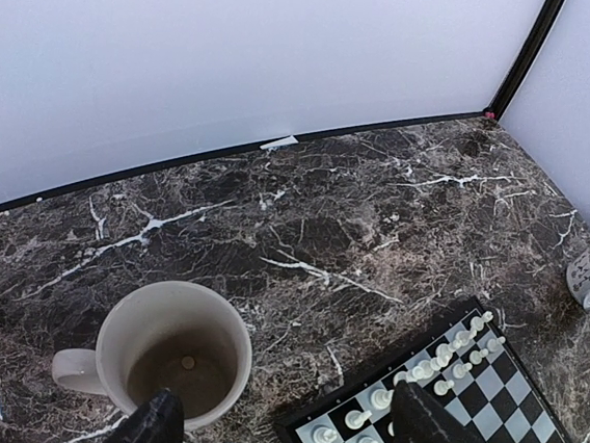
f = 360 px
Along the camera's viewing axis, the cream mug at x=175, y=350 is 285 mm out.
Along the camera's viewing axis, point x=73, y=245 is 358 mm out.
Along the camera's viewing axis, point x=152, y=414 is 73 mm out.
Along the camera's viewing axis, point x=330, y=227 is 443 mm out.
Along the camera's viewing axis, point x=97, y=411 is 262 mm out.
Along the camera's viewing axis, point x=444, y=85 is 631 mm out.
